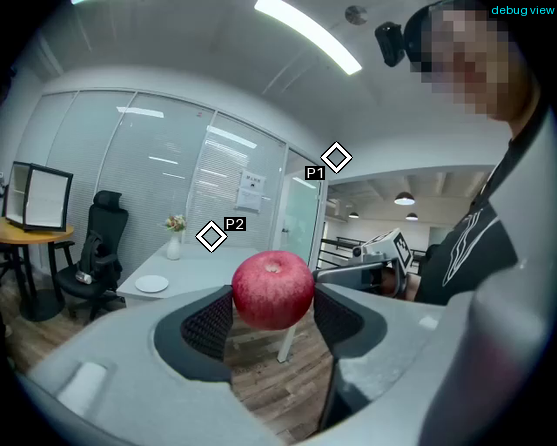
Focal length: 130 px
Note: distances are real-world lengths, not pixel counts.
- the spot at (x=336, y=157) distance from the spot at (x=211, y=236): 2.67 meters.
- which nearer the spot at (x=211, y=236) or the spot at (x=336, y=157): The spot at (x=211, y=236).
